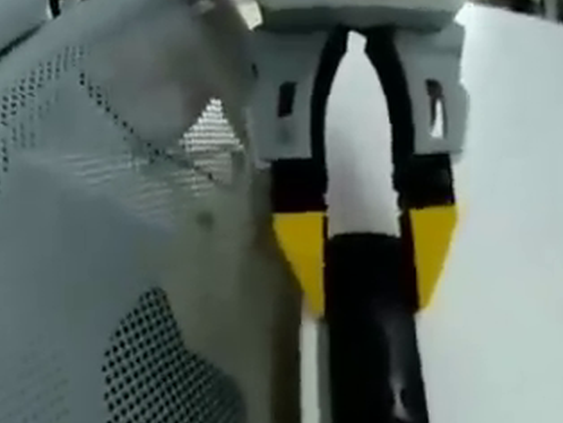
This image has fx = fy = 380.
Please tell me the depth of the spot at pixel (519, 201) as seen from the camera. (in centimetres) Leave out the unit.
20.5
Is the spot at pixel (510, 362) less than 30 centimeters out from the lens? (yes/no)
yes
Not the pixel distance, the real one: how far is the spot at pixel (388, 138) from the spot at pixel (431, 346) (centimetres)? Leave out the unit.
15.8
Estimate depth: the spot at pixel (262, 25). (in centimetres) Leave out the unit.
14.8
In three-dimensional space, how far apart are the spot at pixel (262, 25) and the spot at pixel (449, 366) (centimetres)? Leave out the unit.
16.7
